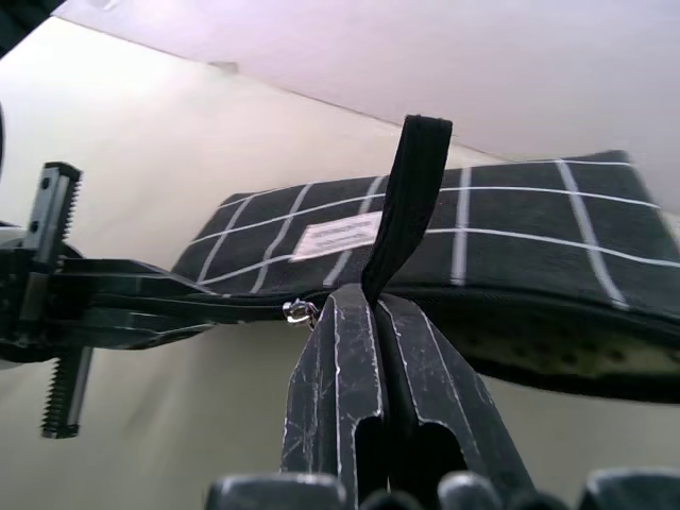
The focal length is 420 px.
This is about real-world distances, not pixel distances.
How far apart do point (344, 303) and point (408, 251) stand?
20mm

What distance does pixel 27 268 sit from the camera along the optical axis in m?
0.163

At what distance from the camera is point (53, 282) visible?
0.560 feet

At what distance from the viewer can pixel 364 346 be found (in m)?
0.067

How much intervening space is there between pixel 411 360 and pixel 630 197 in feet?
0.453

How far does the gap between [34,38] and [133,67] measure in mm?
183

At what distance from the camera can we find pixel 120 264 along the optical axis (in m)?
0.168

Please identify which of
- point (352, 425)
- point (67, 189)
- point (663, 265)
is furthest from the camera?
point (67, 189)

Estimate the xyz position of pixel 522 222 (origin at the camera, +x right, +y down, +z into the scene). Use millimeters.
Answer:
(66, -11, 146)

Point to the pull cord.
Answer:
[409, 203]

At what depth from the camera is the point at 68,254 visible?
0.181m

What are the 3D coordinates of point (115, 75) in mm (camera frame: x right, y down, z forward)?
(-193, -157, 365)

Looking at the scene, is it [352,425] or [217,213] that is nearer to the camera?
[352,425]

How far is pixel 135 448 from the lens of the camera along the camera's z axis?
0.633 ft

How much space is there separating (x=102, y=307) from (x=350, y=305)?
0.132m

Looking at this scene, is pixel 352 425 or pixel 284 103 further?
pixel 284 103

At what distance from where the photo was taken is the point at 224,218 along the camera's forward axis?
0.746 ft

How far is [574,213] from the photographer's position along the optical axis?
0.149m
